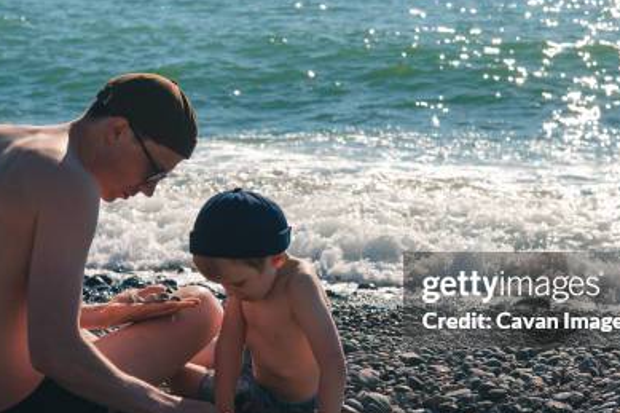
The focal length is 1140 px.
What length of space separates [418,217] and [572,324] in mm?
2700

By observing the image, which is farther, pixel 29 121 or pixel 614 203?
pixel 29 121

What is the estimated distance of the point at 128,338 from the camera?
453 centimetres

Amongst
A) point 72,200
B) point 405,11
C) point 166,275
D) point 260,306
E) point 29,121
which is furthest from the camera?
point 405,11

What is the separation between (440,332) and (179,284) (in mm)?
1990

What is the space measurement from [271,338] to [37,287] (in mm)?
1159

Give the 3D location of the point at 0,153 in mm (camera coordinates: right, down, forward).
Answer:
(-1029, -175, 3804)

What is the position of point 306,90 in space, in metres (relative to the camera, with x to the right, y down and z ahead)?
(-0.05, -1.78, 17.43)

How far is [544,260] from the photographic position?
8.36m

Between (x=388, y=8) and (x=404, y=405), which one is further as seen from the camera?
(x=388, y=8)

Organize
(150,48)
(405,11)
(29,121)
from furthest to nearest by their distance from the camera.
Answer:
(405,11) → (150,48) → (29,121)

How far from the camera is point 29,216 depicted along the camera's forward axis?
369cm

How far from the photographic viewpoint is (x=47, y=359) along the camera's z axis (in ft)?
12.2

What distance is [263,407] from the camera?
15.3ft

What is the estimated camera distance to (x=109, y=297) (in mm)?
7292

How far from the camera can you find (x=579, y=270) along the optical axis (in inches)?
320

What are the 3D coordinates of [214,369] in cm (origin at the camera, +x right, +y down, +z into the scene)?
(-39, 67, 470)

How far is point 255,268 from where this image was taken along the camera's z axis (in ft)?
13.9

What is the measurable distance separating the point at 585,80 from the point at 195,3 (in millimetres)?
12755

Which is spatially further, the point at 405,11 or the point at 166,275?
the point at 405,11

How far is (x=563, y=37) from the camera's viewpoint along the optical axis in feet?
76.8

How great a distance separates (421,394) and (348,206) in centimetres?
461

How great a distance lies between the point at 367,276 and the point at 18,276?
4417 mm
